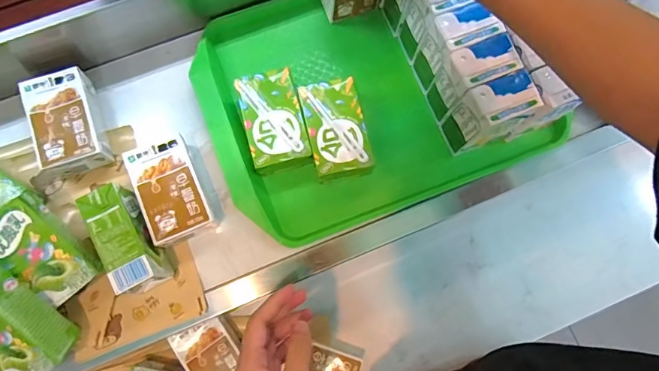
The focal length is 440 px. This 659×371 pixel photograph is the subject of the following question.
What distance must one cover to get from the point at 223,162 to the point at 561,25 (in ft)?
1.14

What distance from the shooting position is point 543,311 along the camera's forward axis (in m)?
0.60

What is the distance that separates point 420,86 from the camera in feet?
1.76

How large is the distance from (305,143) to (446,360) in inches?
13.76

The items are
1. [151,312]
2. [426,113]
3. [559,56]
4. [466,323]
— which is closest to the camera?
[559,56]

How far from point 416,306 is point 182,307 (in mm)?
309

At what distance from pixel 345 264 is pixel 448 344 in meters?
0.17

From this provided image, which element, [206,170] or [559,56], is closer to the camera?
[559,56]

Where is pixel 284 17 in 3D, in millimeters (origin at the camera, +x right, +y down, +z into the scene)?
(-57, -212, 559)

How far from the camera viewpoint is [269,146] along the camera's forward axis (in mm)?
480

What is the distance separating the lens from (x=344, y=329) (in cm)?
59.4

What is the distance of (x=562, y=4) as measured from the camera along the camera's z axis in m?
0.33

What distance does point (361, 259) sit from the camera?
61.4 cm

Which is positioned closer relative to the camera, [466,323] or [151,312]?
[151,312]

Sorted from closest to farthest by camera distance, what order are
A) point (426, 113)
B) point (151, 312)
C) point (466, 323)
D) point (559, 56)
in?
point (559, 56) → point (151, 312) → point (426, 113) → point (466, 323)

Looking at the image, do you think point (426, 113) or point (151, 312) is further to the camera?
point (426, 113)

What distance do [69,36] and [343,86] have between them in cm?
33.1

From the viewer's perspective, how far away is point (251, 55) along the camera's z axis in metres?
0.54

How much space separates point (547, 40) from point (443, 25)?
0.12 meters

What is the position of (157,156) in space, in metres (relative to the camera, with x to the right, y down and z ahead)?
(-0.188, -0.031, 0.481)

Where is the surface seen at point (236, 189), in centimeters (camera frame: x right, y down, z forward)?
(-10.2, 0.5, 48.5)

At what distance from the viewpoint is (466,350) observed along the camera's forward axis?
591 millimetres

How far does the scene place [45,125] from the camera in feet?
1.59
